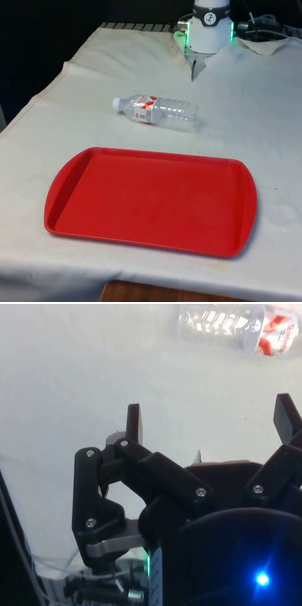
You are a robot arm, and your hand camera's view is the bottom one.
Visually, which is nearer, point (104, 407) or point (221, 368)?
point (221, 368)

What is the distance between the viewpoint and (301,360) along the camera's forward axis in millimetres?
605

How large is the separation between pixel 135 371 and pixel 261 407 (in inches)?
8.84

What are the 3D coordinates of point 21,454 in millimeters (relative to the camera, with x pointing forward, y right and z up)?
(713, -238, 0)

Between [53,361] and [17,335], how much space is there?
61mm

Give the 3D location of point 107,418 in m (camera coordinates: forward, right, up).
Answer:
(0.665, -0.075, 0.064)

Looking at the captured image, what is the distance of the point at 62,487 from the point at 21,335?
30.3 centimetres

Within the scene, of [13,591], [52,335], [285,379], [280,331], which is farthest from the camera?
[13,591]

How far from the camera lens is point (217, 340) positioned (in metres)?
0.583

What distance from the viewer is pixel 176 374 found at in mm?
617

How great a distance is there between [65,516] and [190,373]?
408 millimetres

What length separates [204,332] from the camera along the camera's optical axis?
576 mm

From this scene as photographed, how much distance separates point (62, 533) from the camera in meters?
0.845

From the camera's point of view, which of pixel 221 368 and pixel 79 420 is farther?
pixel 79 420

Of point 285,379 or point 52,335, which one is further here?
point 285,379

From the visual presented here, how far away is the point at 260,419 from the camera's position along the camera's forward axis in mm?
669

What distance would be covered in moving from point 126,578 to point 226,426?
1.610ft

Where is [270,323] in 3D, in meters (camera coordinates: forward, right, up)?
(0.512, 0.159, 0.175)

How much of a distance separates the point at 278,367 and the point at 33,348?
0.382 meters

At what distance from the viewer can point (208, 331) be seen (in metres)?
0.575

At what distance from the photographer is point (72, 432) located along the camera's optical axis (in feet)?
2.241

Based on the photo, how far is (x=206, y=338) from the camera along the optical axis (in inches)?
22.88

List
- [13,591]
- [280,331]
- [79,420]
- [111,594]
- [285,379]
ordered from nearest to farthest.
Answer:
[280,331]
[285,379]
[79,420]
[111,594]
[13,591]
